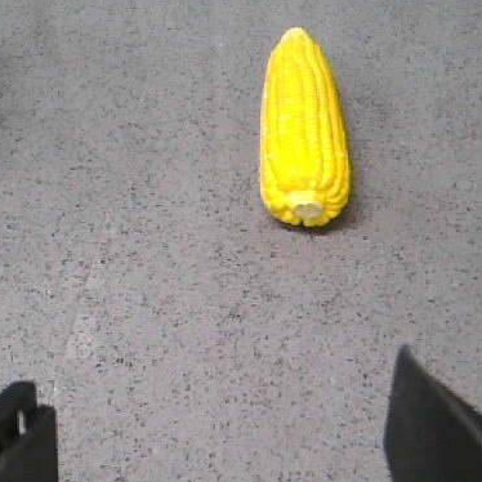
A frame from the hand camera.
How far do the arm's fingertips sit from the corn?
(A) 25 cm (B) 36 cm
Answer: A
